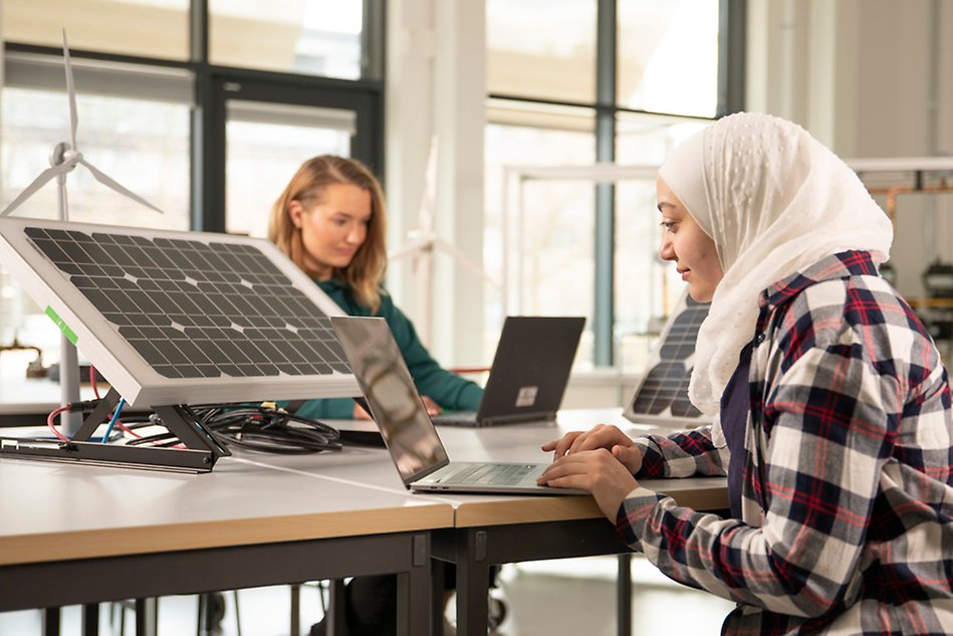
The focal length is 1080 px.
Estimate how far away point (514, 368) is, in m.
2.129
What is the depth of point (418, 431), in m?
1.288
